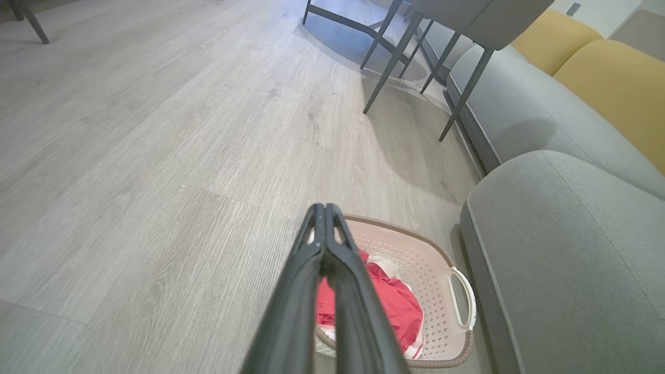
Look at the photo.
What depth would a depth sensor at the camera report for point x=508, y=135? Roughly is fine. Spell it out.

Thirty-nine inches

What depth would a depth sensor at the camera report for point x=480, y=194? Roughly is fine. Spell it out.

Twenty-six inches

What depth would a depth sensor at the camera report for point x=433, y=344? Roughly is fine. Spell it out.

Seventeen inches

What depth would a depth sensor at the camera report for point x=93, y=36? Roughly is fine. Spell it out.

Thirty-three inches

What depth would a depth sensor at the camera report for point x=571, y=74? Roughly is fine. Spell it out.

Fifty-nine inches

What depth would a depth sensor at the camera report for point x=278, y=111? Roughly is fine. Spell it out.

Thirty-five inches

Is the separation between point x=261, y=43 and the camera under 94 inches? Return a boolean.

True

